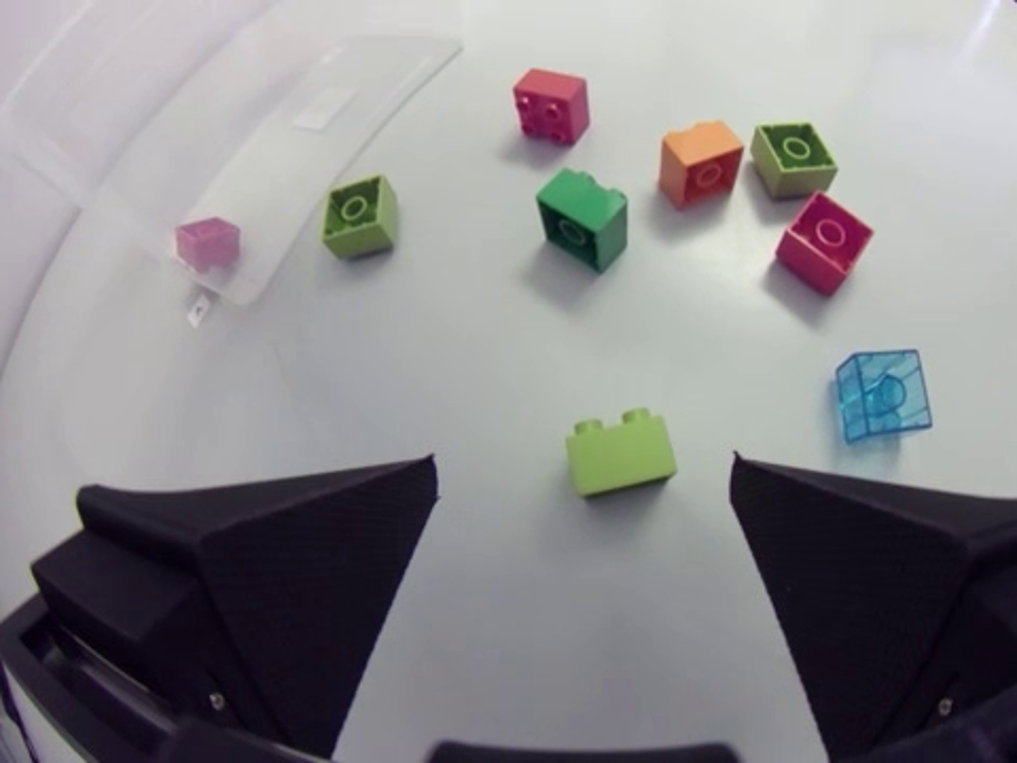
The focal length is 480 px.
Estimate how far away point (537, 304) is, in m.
0.200
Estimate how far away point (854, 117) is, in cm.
23.1
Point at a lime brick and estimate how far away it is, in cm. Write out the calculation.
Pixel: (621, 452)
Opposite edges: (569, 463), (670, 439)
Span in pixels = √((670 − 569)² + (463 − 439)²) = 104 px
Real span ≈ 3.2 cm
Depth = focal length × real span / span in pixels = 480 × 3.2 / 104 = 14.8 cm
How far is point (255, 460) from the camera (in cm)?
18.3
